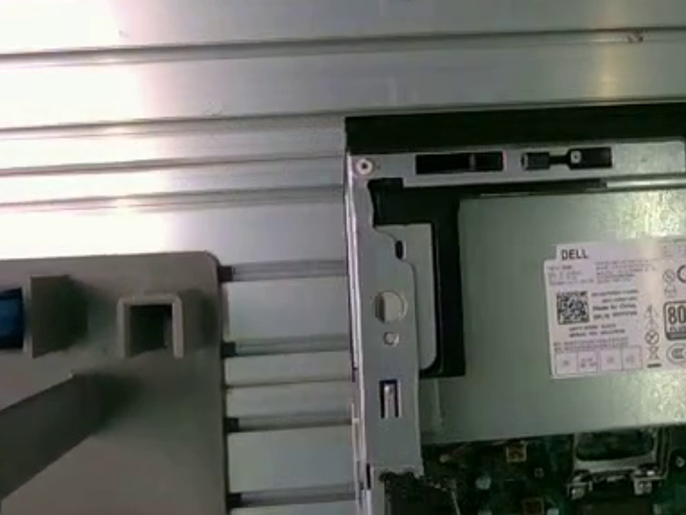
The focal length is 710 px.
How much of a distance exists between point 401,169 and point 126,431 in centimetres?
23.7

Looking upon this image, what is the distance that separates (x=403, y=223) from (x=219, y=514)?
233mm

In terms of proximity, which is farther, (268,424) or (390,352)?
(268,424)

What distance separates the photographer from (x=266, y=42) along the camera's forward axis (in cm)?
37.7

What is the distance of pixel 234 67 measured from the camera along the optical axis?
1.237 feet

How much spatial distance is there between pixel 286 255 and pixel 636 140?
209 millimetres

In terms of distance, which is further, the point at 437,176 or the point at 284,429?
the point at 284,429

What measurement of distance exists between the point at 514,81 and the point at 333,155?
106 millimetres

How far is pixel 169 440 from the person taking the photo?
1.227ft

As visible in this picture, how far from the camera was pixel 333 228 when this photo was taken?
37.8cm

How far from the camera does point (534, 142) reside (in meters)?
0.210

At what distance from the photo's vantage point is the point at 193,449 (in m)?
0.374

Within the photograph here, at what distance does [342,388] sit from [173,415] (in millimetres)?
88

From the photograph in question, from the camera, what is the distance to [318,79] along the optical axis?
0.377m

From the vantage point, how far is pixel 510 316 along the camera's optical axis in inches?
8.68

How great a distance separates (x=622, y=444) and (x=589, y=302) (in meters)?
0.174

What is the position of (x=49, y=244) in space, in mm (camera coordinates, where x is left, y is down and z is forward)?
(153, -7, 378)

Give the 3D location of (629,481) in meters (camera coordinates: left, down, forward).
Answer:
(-0.146, 0.114, 0.359)

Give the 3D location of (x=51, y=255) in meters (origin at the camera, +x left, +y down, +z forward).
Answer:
(0.152, -0.001, 0.378)

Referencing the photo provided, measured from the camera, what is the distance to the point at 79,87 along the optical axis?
377mm

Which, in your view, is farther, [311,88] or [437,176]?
[311,88]
